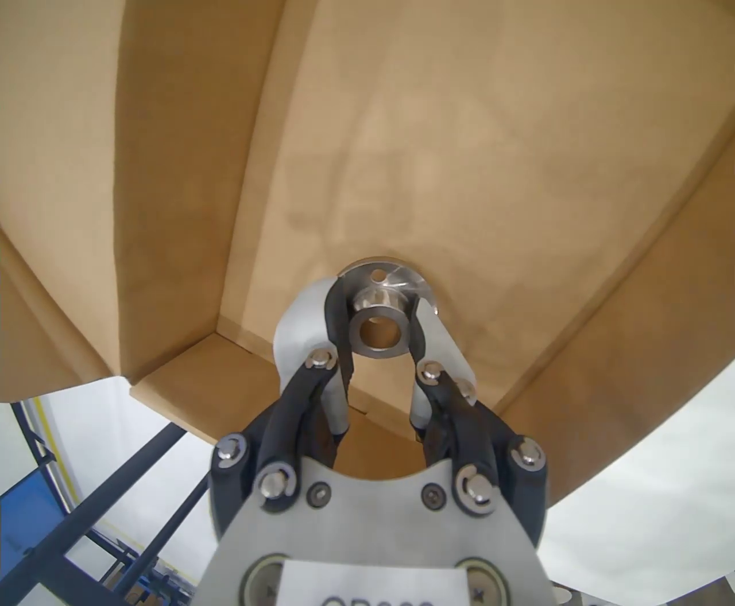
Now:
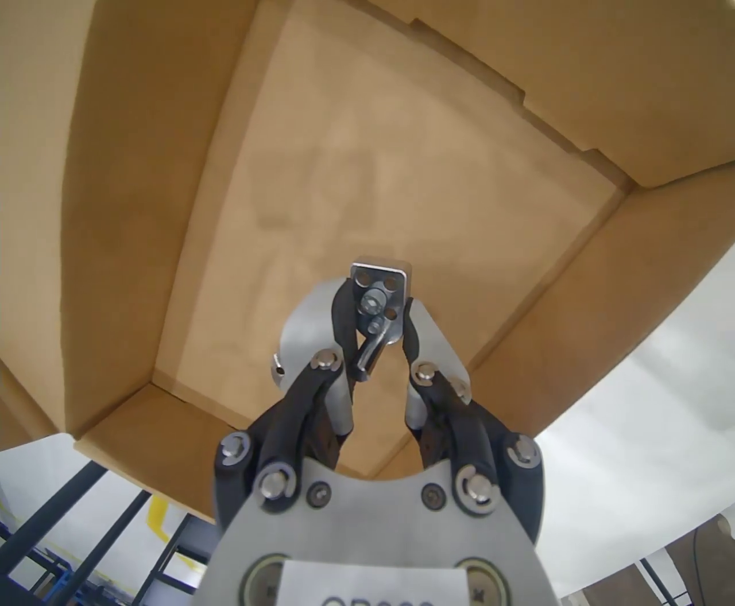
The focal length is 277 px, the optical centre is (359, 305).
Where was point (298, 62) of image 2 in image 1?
out of view
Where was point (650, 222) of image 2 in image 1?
out of view
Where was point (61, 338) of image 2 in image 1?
[111, 237]
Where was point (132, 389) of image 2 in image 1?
[194, 336]
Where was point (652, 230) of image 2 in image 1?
out of view
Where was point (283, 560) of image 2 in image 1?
on the gripper
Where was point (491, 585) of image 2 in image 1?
on the gripper
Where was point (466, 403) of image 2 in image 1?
on the gripper
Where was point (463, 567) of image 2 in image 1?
on the gripper
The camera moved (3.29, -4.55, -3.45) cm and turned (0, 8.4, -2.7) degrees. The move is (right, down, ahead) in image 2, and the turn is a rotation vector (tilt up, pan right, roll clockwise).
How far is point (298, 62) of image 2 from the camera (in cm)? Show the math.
In image 1: out of view, so can't triangulate
Depth ≈ 12.5 cm
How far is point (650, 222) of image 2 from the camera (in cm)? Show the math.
In image 1: out of view, so can't triangulate
Depth ≈ 10.7 cm
